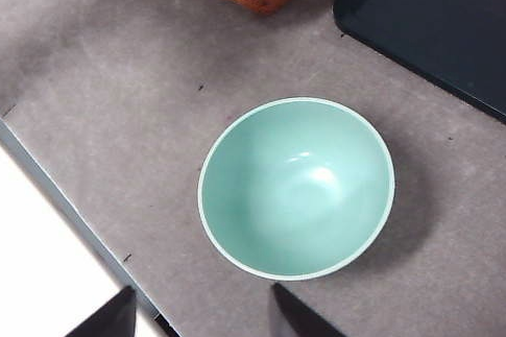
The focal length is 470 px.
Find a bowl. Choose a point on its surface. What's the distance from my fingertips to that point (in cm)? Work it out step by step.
Where the fingertips would meet: at (204, 300), depth ≈ 12.3 cm
Bowl: at (297, 177), depth ≈ 34.5 cm
Ahead = object depth - fingertip depth = 34.5 - 12.3 = 22.2 cm
Right of the fingertips ≈ 7.0 cm
Down from the fingertips ≈ -3.7 cm
Total distance = sqrt(ahead^2 + right^2 + down^2) = sqrt(22.2^2 + 7.0^2 + (-3.7)^2) = 23.6 cm
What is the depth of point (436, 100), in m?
0.33
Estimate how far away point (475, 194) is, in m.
0.30
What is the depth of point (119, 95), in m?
0.44
